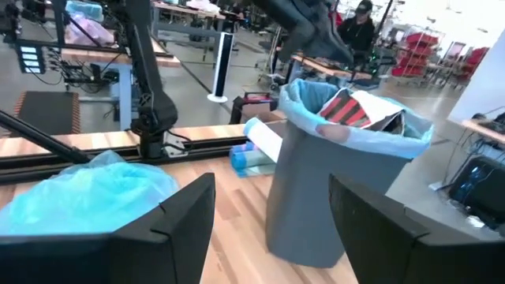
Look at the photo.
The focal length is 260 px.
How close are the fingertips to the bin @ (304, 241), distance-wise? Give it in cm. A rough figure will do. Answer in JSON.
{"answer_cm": 38}

